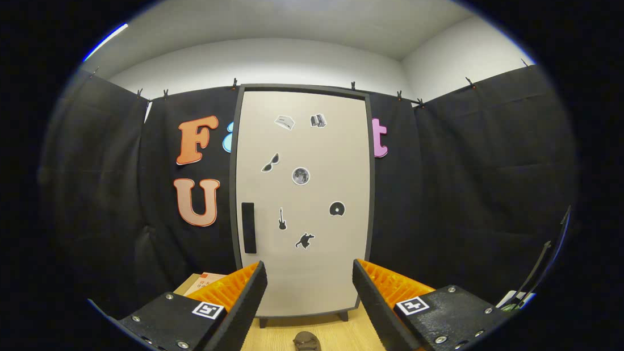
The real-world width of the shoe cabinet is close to 37 cm.
